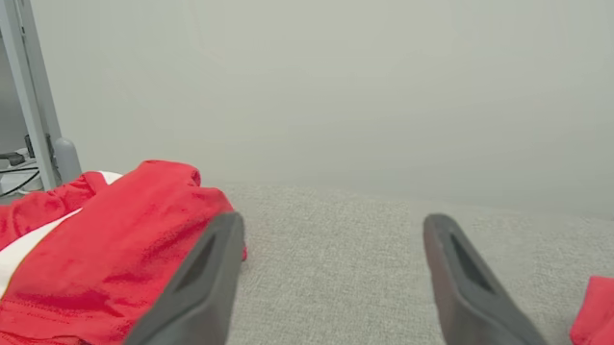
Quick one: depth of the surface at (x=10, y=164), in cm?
131 cm

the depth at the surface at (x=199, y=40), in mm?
737 mm

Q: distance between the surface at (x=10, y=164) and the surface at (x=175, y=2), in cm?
86 cm

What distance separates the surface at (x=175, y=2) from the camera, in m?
0.72 m

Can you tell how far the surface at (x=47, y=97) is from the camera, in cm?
88 cm

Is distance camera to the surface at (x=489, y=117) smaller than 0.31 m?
No

